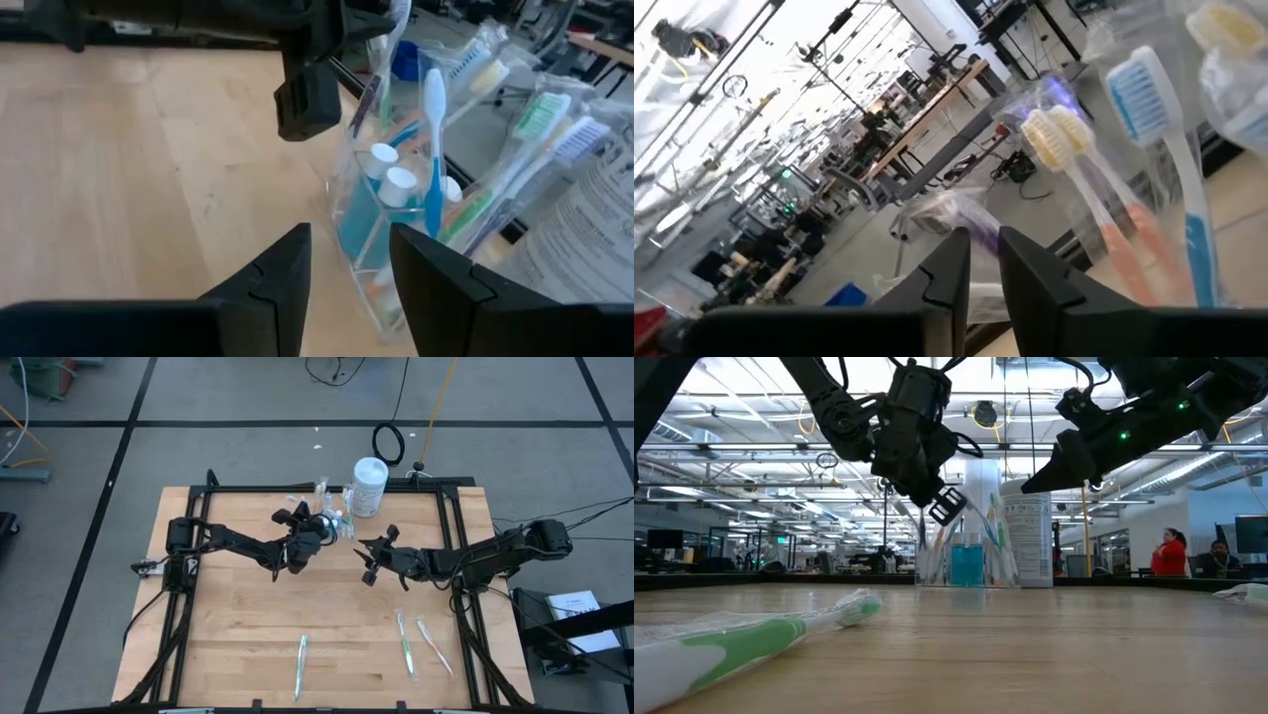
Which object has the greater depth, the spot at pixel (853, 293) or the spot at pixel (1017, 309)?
spot at pixel (853, 293)
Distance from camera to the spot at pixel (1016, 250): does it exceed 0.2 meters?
nope
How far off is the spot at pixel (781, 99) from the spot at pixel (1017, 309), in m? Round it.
4.6
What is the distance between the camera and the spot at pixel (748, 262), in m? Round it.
4.2
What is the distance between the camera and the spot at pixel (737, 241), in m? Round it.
4.5
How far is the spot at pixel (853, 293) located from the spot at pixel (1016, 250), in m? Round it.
3.2
